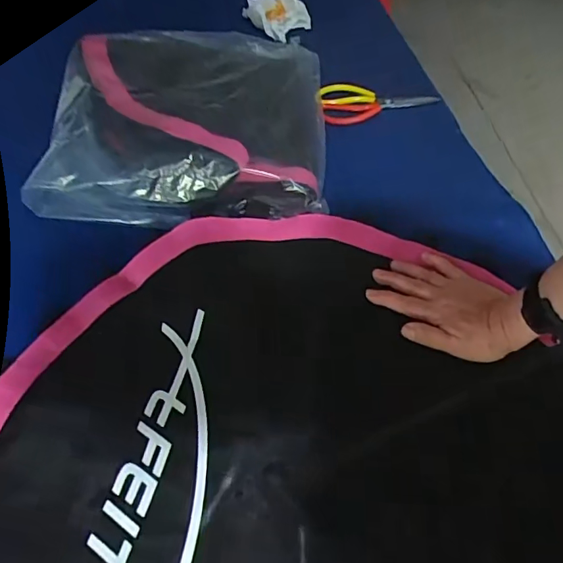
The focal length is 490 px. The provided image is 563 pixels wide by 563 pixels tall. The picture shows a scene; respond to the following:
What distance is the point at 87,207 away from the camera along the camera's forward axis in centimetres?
64.3

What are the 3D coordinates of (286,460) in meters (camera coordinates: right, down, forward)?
(0.005, 0.185, 0.512)

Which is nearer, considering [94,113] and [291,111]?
[94,113]

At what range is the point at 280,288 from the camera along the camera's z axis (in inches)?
24.67

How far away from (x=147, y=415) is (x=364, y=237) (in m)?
0.352

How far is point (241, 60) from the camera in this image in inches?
29.63

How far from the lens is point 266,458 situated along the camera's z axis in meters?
0.510

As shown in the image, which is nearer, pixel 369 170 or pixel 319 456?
pixel 319 456

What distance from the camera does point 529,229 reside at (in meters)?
0.699

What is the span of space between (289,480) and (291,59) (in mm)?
663

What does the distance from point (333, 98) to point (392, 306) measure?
43.4 centimetres

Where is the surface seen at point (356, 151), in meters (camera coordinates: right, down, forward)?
(0.127, -0.222, 0.845)

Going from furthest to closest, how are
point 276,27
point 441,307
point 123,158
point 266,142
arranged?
point 276,27 → point 266,142 → point 123,158 → point 441,307

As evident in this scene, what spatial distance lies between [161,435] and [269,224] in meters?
0.307

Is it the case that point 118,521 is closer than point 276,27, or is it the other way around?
point 118,521

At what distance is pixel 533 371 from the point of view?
0.552 meters

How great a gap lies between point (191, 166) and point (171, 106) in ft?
0.605

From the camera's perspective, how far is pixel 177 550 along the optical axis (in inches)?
18.25

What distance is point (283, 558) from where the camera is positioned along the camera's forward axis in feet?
1.530

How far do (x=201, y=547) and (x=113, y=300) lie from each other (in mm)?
302

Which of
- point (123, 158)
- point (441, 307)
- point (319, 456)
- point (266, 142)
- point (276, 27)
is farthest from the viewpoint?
point (276, 27)

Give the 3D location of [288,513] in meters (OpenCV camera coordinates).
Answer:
(0.007, 0.227, 0.485)

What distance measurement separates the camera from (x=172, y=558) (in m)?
0.459
